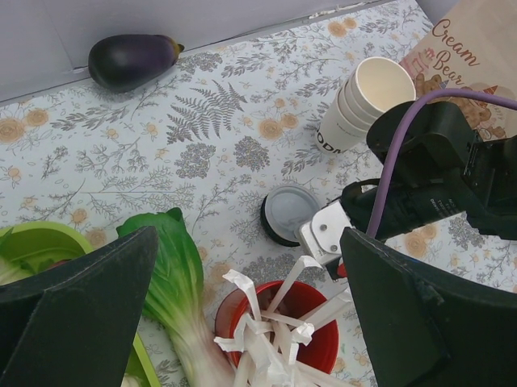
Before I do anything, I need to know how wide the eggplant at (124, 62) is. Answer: Close to 74mm.
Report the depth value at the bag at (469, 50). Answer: It's about 416mm away.
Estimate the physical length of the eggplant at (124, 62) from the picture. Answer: close to 127mm
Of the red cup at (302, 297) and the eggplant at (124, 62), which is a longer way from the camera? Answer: The eggplant, I'd say.
